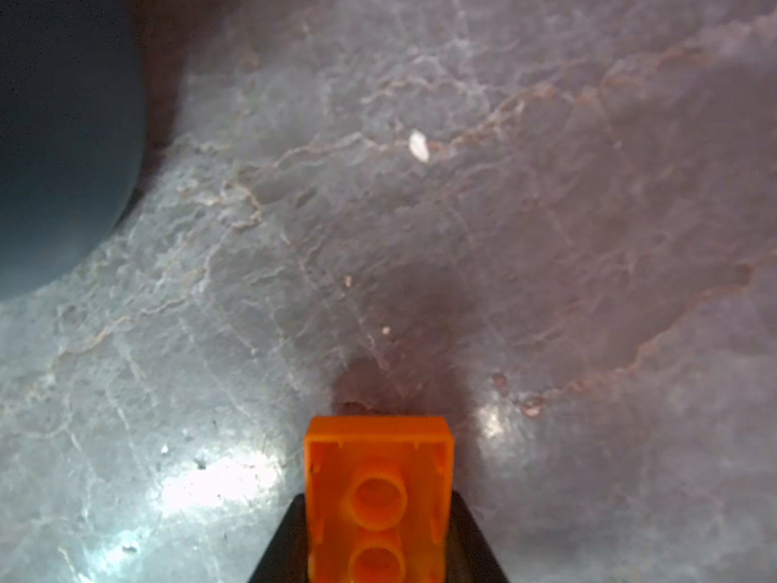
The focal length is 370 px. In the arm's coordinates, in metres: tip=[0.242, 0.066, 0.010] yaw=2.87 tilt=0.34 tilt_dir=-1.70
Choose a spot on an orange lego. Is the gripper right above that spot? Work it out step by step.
Orange lego: at (370, 471)
Going straight down, the gripper lands at: (370, 521)
Gap right in the picture ≈ 0.000 m
Gap up in the picture ≈ 0.021 m
Picture right, in the arm's axes = (cos(yaw), sin(yaw)) = (cos(2.87), sin(2.87)) = (-0.963, 0.268)
Picture up, in the arm's axes = (-sin(yaw), cos(yaw)) = (-0.268, -0.963)
Move = gap right * picture right + gap up * picture up = 0.000 * (-0.963, 0.268) + 0.021 * (-0.268, -0.963) = (-0.006, -0.020) m
Goal = tip + move = (0.242, 0.066) + (-0.006, -0.020) = (0.236, 0.046) m
Distance to move = sqrt((-0.006)^2 + (-0.020)^2) = 0.021 m
Lined up (within 0.02 m)? 0.021 >= 0.02, so no
